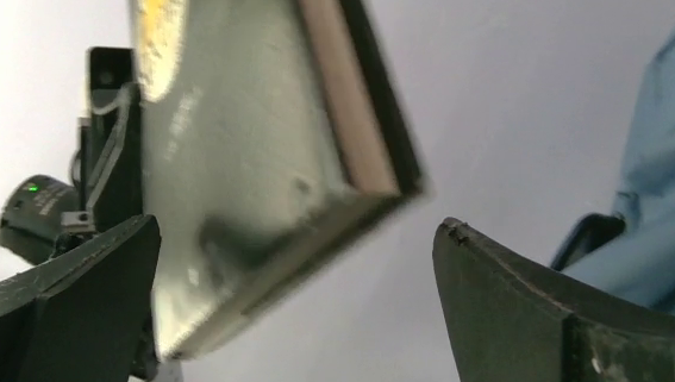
[request] I'd like to know which is nearer the camera: point (474, 294) or point (667, 262). Answer in a sentence.
[reply] Pretty sure it's point (474, 294).
[request] What's the straight distance from point (599, 141) over to point (452, 73), in cm? Answer in a sentence.
[reply] They're about 21.8 cm apart.
[request] please estimate depth for point (469, 110)
Report lengths in cm. Answer in a sentence.
[reply] It's roughly 71.9 cm from the lens.
[request] Let me check the distance from point (474, 294) to point (469, 110). Report lengths in cm. Tell me briefly.
[reply] Approximately 63.4 cm.
[request] Taking depth into account, what's the distance between point (667, 262) and point (582, 36), in cm? Tell me briefly.
[reply] Around 41.8 cm.
[request] depth from camera for point (582, 36)
Report lengths in cm. Answer in a sentence.
[reply] It's 69.3 cm away.
